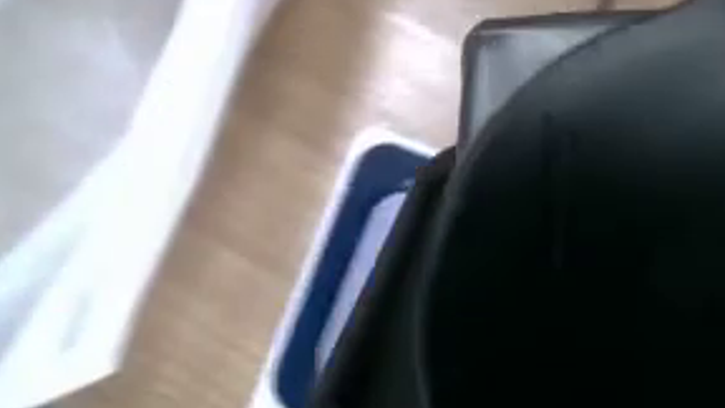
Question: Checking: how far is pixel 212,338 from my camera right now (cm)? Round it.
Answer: 34 cm

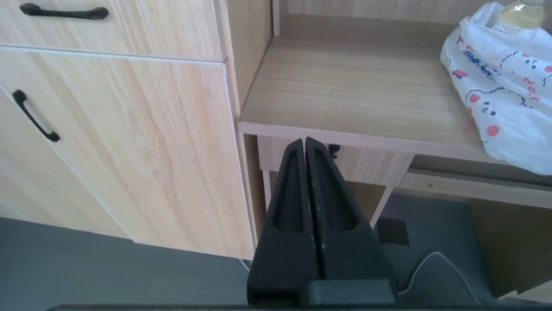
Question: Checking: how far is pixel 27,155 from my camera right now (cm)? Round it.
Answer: 66 cm

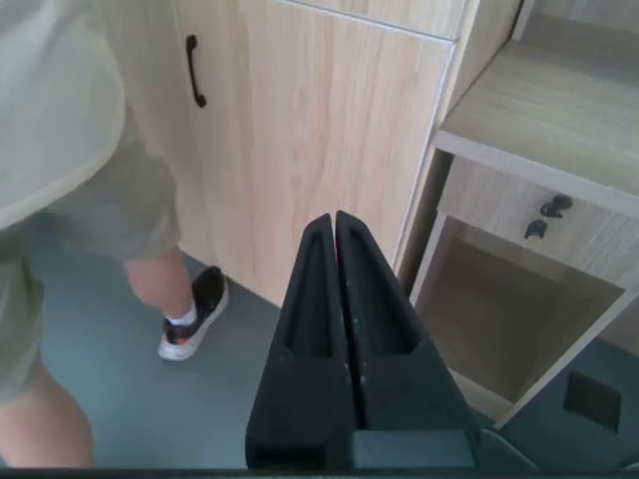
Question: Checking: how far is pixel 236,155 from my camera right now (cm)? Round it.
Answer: 79 cm

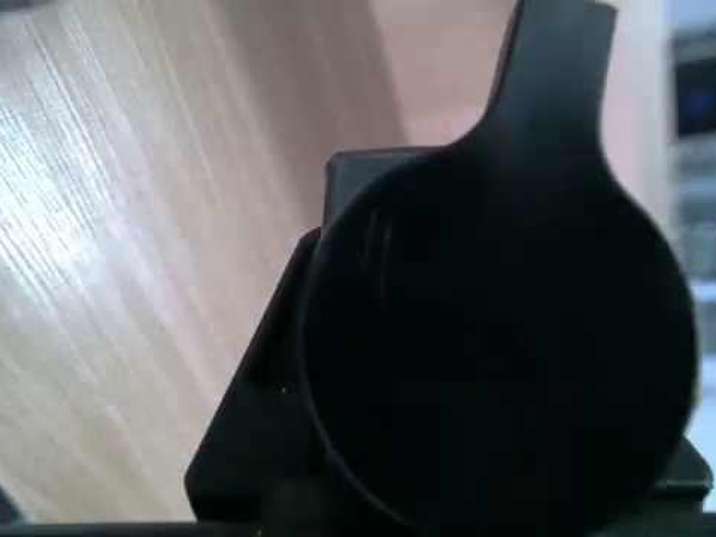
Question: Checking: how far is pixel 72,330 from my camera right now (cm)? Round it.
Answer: 30 cm

